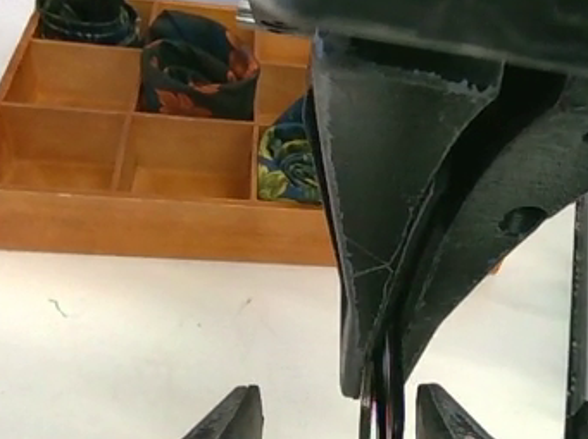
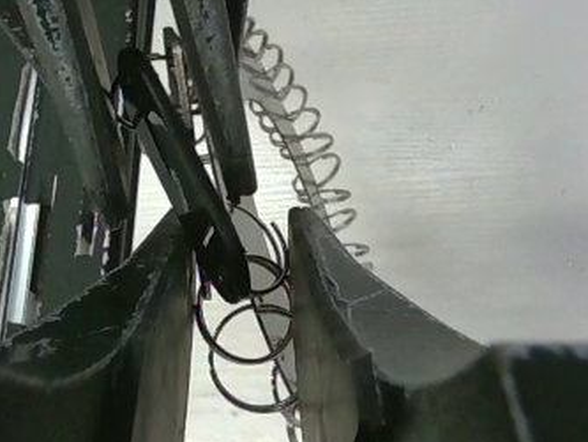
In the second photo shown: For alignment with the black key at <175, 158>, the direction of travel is left.
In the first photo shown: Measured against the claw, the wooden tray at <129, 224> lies left.
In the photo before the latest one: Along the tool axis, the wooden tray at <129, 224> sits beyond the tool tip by 0.22m.
